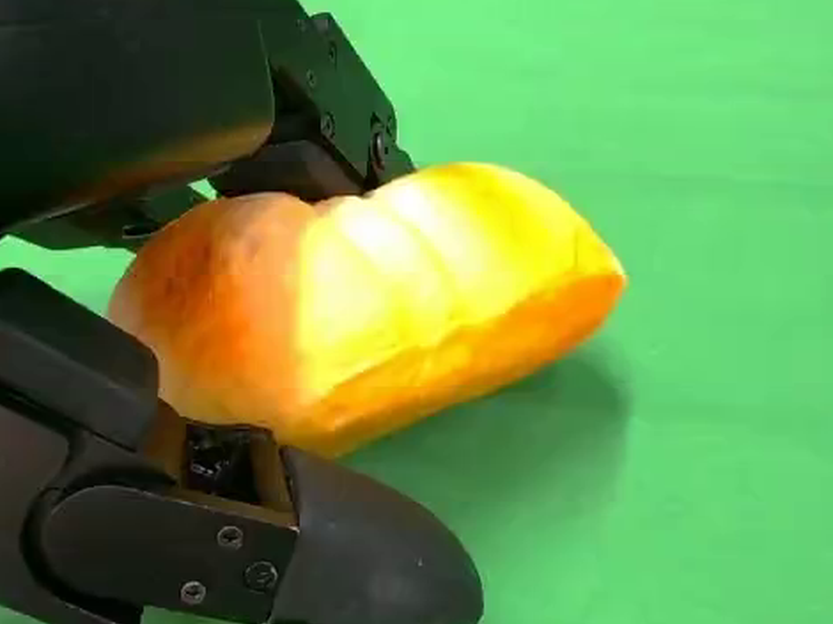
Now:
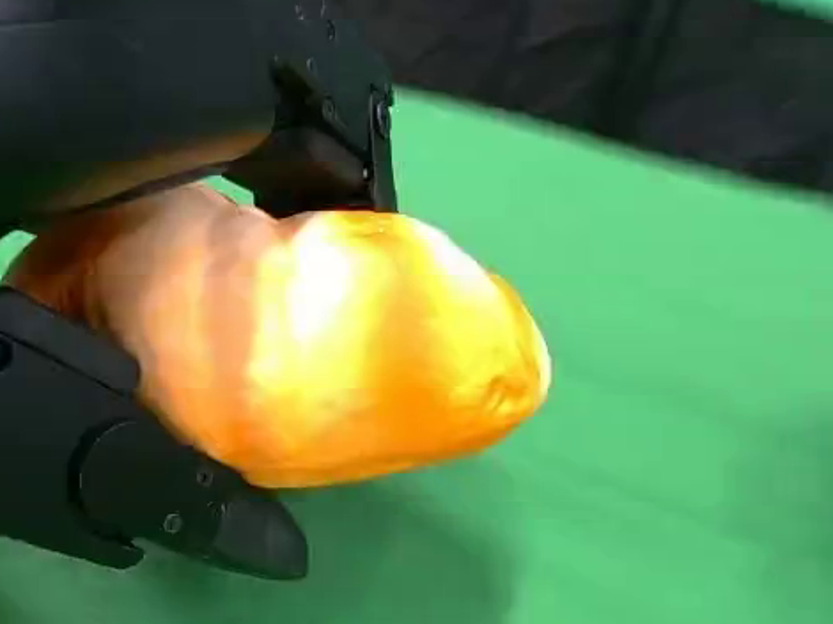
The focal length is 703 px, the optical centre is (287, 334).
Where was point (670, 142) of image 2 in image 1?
out of view
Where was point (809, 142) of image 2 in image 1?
out of view
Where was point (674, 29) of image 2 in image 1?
out of view
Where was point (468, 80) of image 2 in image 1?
out of view
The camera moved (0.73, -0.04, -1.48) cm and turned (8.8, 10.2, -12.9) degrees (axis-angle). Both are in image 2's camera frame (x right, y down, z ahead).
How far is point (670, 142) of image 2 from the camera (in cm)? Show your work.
Match in image 1: out of view, so can't triangulate
Depth ≈ 77.5 cm
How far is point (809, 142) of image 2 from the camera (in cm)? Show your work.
Match in image 1: out of view, so can't triangulate
Depth ≈ 75.5 cm
